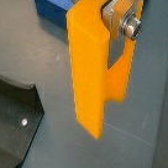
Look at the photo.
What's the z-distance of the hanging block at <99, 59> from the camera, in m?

0.125 m

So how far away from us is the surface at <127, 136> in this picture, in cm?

34.5 cm

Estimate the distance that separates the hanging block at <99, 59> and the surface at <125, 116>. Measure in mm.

253 mm

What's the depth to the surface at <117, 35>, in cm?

12.0 cm

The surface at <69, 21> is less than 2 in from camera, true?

No

